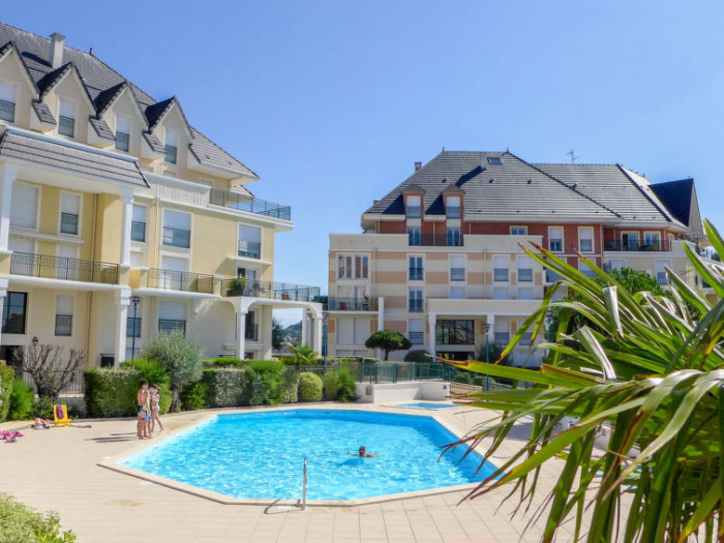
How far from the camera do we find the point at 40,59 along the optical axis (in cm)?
2908

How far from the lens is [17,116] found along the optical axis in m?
25.7

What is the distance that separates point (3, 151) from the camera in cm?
2194

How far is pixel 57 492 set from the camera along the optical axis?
10.4m

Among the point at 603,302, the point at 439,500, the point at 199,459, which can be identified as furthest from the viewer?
the point at 199,459

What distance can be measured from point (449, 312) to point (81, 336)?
23186mm

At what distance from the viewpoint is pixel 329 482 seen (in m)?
13.9

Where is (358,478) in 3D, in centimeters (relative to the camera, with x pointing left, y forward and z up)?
(8, 1445, -481)

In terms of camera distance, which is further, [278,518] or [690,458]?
[278,518]

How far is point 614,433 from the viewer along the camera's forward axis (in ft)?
6.48

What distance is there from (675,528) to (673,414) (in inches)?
27.7

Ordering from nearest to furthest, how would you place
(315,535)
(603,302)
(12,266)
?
(603,302), (315,535), (12,266)

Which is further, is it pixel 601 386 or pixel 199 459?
pixel 199 459

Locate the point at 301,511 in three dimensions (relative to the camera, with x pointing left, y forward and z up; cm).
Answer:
(92, 949, -366)

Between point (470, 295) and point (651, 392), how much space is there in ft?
140

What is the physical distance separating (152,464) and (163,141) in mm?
20971

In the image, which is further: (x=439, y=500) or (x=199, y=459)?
(x=199, y=459)

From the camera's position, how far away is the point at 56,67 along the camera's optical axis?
96.3 feet

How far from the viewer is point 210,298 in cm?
3116

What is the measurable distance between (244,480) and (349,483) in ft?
7.71

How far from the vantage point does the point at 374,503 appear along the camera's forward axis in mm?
10039

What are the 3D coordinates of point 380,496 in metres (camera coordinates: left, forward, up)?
(-0.30, 10.34, -3.75)

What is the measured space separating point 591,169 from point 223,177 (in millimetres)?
34425
